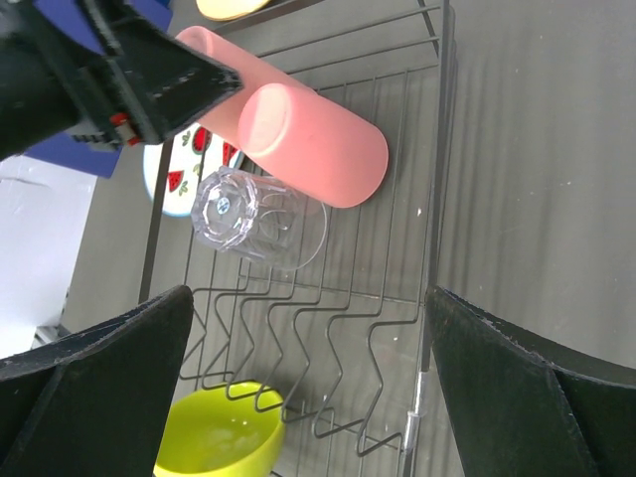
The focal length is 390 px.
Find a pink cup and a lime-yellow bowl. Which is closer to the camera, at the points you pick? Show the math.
Pink cup: pixel (303, 138), depth ~ 25.4 cm
Lime-yellow bowl: pixel (217, 436), depth ~ 34.2 cm
Compare the depths: 25.4 < 34.2
Answer: pink cup
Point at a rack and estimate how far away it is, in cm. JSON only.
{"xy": [332, 333], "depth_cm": 35.5}
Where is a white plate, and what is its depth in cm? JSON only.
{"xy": [186, 156], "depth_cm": 51.2}
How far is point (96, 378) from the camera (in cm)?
8.3
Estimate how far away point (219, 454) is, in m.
0.327
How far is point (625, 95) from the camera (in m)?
0.254
